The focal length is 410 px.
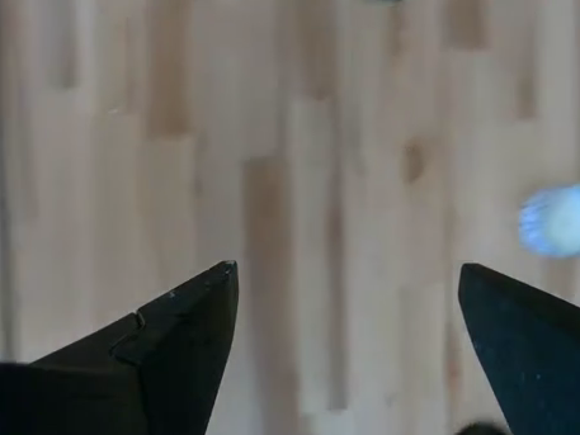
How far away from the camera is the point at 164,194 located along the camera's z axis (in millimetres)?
361

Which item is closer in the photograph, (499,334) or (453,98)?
(499,334)

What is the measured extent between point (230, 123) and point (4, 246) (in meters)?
0.219

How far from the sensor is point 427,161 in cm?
36.1

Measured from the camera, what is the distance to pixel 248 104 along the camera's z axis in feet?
1.178

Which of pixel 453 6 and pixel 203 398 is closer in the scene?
pixel 203 398

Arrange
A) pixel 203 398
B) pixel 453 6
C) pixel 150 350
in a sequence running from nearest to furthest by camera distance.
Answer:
pixel 150 350 → pixel 203 398 → pixel 453 6

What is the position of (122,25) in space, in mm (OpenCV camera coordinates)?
(-142, -163, 357)

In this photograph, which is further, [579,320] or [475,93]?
[475,93]

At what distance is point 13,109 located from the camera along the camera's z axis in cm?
35.8

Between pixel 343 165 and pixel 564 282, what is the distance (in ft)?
0.760

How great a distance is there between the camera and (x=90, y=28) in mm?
357

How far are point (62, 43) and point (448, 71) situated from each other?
33.4cm

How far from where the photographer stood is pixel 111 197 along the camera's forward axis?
0.361 metres

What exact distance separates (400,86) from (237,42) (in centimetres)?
14.7

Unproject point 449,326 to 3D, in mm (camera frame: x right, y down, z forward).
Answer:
(146, 99, 365)

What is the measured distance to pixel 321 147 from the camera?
360 mm

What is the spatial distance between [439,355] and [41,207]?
1.224 ft

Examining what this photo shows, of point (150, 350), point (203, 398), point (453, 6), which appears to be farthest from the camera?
point (453, 6)

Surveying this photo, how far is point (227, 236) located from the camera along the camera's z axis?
362 millimetres

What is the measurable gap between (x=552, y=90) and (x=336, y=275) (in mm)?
259

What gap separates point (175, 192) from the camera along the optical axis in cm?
36.1

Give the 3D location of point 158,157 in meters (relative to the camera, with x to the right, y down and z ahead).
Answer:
(-0.113, -0.051, 0.360)
